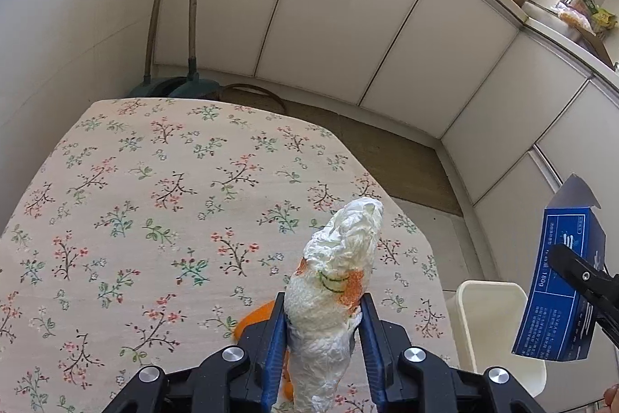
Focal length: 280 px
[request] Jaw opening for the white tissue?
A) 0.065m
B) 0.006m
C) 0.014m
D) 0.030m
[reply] D
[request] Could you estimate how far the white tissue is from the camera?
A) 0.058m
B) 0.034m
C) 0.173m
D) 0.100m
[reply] D
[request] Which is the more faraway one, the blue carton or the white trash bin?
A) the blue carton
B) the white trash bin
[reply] B
